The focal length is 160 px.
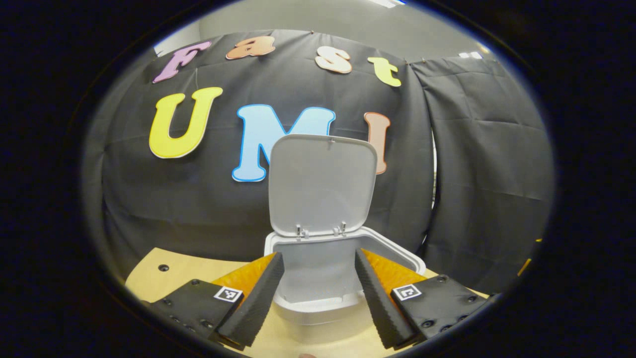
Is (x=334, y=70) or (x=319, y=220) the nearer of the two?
(x=319, y=220)

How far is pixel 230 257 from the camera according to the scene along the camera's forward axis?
0.54 m

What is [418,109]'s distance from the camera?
639mm

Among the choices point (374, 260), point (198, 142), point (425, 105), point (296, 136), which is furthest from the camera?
point (425, 105)

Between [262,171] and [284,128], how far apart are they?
0.20 meters

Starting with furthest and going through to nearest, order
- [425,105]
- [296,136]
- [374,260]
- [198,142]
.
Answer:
1. [425,105]
2. [198,142]
3. [296,136]
4. [374,260]

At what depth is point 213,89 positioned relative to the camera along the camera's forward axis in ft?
1.39

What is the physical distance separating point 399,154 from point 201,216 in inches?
36.38

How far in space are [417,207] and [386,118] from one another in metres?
0.52

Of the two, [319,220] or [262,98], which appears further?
[262,98]

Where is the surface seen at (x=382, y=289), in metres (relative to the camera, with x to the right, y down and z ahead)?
(0.040, 0.071, 0.070)

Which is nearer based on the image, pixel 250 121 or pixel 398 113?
pixel 250 121

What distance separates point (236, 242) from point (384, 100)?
3.329 ft

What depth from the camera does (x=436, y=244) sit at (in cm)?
53.5

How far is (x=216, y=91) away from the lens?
0.43m

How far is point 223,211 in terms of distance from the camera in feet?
1.67

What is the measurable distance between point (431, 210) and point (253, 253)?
87.1cm

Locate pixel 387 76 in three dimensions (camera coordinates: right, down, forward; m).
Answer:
(0.403, -0.703, 0.631)

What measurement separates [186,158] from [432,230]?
1103 mm

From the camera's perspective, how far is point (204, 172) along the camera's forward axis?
0.47m

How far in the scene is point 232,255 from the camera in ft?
1.76

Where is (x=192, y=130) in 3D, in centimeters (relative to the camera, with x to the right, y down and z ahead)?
(-47.0, -23.7, 42.7)

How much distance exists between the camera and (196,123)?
0.43m
